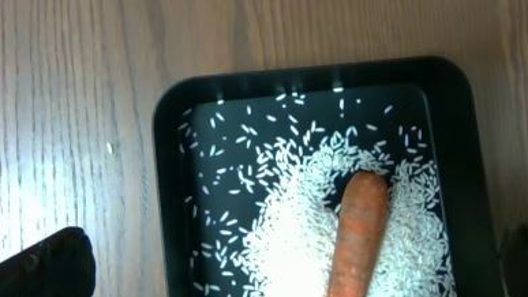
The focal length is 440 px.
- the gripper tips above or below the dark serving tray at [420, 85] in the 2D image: below
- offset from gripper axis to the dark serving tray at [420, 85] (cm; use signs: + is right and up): (9, -5)
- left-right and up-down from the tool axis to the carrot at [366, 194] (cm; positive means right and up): (4, -10)
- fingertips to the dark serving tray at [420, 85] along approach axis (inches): 8
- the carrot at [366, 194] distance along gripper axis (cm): 14
